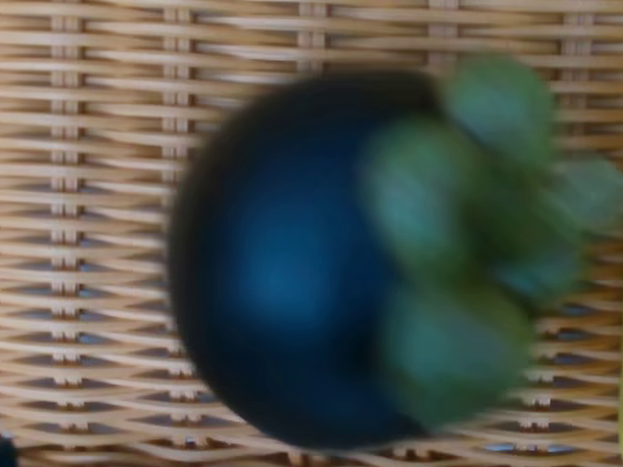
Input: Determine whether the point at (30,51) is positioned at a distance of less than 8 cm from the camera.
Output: no
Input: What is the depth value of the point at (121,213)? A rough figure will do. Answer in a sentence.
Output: The distance between the lens and the point at (121,213) is 18 cm.
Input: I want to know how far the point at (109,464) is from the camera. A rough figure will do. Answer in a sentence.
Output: From the lens, the point at (109,464) is about 20 cm away.
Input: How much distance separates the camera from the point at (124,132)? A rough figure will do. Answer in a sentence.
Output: Along the camera's viewing axis, the point at (124,132) is 18 cm out.
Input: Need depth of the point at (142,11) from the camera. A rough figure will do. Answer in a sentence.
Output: The distance from the camera to the point at (142,11) comes out to 18 cm.
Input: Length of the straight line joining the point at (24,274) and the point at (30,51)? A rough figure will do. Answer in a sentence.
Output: The 3D distance between the point at (24,274) and the point at (30,51) comes to 5 cm.
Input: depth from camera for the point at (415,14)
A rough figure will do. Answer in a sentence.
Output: The point at (415,14) is at a depth of 18 cm.
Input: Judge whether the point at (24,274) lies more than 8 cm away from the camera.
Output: yes
